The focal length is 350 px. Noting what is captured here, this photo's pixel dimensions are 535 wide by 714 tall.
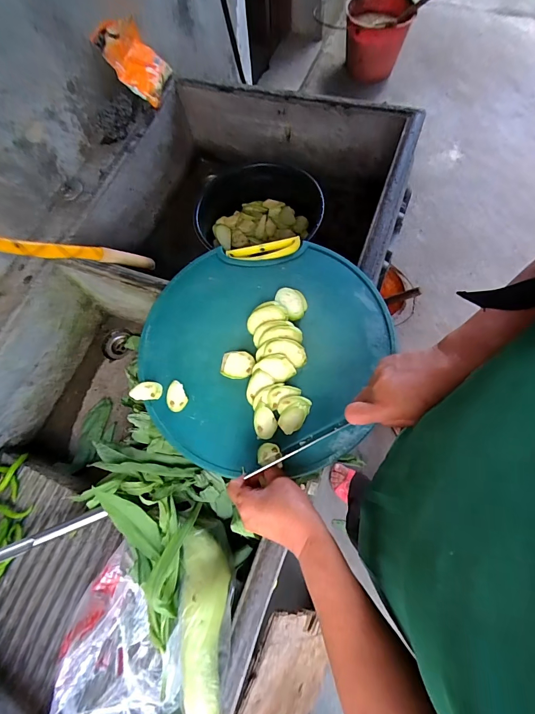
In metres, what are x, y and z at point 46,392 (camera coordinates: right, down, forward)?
(-0.417, 0.067, 0.663)

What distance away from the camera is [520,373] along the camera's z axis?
23.2cm

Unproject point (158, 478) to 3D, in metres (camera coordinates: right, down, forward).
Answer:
(-0.152, 0.170, 0.490)

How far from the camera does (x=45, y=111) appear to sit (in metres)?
0.595

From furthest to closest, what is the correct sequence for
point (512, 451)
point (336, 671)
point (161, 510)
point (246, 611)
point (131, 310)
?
point (131, 310) > point (161, 510) > point (246, 611) > point (336, 671) > point (512, 451)

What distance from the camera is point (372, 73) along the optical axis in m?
1.892

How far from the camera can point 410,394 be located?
33.6 cm

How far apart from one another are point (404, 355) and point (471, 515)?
195 mm

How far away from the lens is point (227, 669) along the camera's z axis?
38.2cm

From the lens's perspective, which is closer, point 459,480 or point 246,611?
point 459,480

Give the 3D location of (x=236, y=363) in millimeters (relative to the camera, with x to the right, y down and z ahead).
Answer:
(-42, 8, 479)

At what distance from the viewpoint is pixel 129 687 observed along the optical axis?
41.8cm

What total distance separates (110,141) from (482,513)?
2.761 ft

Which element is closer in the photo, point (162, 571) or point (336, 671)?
point (336, 671)

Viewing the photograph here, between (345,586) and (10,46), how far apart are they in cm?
82.2

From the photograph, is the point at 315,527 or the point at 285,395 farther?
the point at 285,395

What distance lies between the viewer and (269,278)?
1.736 feet

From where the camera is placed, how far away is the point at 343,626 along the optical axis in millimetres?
286

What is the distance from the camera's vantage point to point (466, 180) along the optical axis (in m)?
1.612

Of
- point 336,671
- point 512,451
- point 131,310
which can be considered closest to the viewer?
point 512,451

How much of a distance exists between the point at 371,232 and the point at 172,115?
0.540 metres

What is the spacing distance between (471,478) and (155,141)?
0.833 metres

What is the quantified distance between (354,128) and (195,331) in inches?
20.99
